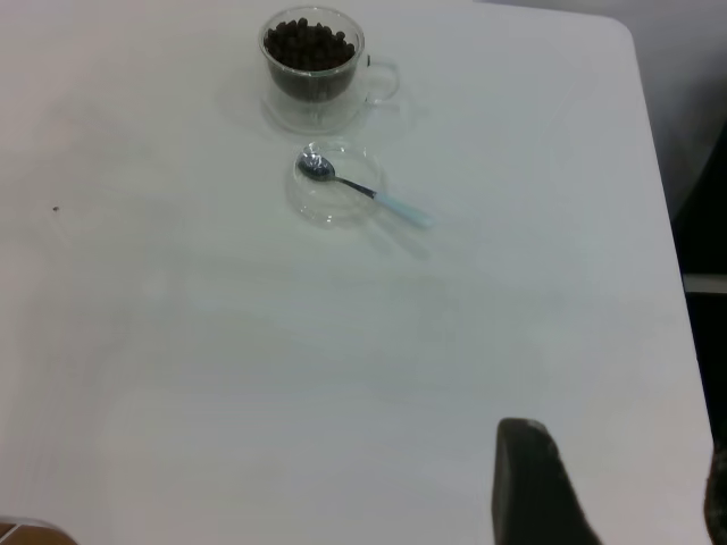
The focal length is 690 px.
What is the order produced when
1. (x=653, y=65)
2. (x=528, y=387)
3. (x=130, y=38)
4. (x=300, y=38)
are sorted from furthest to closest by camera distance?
(x=653, y=65), (x=130, y=38), (x=300, y=38), (x=528, y=387)

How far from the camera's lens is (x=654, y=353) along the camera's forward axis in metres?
0.525

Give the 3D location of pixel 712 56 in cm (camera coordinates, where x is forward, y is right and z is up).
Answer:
(79.4, 40.5, 25.5)

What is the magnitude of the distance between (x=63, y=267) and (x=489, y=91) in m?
0.409

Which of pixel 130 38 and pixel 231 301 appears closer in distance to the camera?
pixel 231 301

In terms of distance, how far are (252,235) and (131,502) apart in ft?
0.717

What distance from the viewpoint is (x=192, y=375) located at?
19.28 inches

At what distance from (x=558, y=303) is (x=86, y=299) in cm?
35.8

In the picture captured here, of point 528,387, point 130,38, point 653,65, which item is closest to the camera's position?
point 528,387

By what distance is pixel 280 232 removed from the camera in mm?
560

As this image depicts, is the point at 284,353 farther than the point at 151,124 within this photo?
No

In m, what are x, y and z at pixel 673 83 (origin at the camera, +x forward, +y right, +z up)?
(0.832, 0.376, 0.234)

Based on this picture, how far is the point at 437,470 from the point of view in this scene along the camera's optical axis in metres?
0.466

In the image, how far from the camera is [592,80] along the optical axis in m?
0.678

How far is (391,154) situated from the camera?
0.611 metres

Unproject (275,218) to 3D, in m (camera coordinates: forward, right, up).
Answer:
(0.566, -0.067, 0.050)

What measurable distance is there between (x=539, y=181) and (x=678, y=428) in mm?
233

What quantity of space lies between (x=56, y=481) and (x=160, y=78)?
0.368m

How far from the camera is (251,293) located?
1.730ft

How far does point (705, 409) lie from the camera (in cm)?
50.4

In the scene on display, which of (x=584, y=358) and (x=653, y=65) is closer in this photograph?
(x=584, y=358)

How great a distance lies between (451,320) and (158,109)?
322 mm

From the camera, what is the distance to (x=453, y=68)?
26.50 inches
